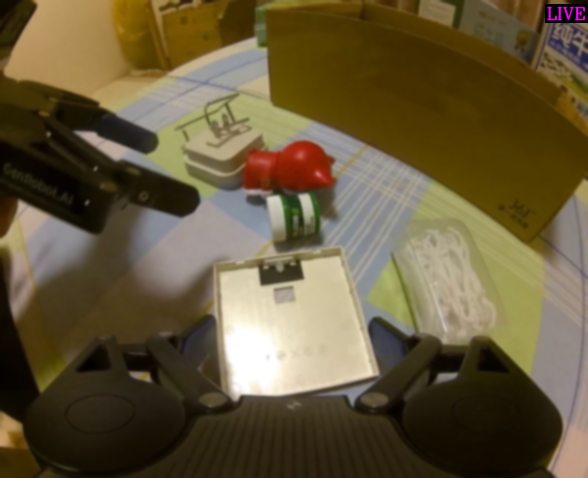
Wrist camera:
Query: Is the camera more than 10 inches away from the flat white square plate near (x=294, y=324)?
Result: no
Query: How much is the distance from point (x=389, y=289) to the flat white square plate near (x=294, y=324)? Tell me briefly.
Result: Somewhere around 2.8 inches.
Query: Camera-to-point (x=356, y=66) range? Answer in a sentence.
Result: Its depth is about 7.9 inches.
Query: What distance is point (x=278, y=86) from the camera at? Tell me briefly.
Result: 11.0 inches from the camera.
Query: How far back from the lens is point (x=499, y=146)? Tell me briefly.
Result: Looks like 6.3 inches.
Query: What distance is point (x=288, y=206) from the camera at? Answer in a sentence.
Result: Point (x=288, y=206) sits about 6.9 inches away.
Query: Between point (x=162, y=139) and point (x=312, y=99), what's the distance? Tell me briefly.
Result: Estimated: 6.9 inches.
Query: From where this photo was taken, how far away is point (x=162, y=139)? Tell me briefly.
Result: Estimated at 10.7 inches.
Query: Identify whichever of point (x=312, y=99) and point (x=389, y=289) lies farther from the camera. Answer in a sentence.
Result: I think point (x=312, y=99).
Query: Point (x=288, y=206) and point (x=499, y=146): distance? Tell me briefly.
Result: Close to 7.0 inches.
